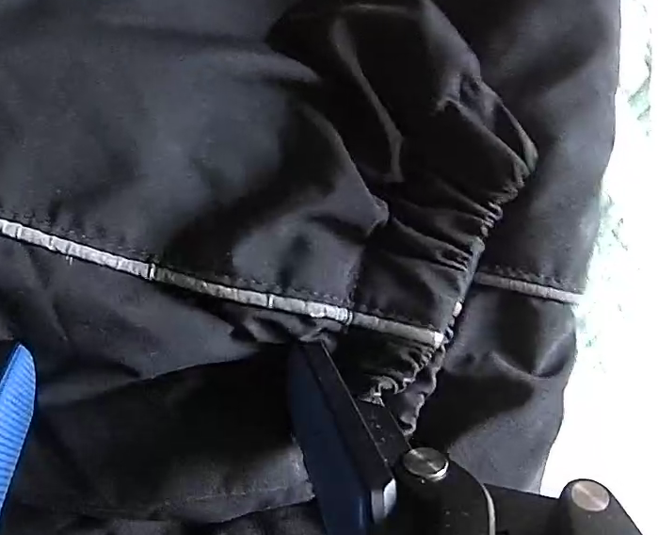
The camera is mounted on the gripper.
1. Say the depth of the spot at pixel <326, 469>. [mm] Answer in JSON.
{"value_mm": 98}
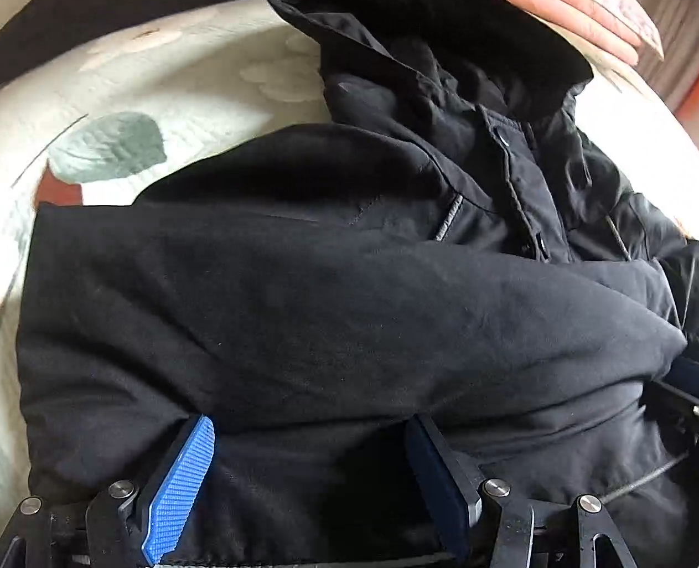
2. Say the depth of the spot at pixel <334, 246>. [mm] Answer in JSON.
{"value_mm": 115}
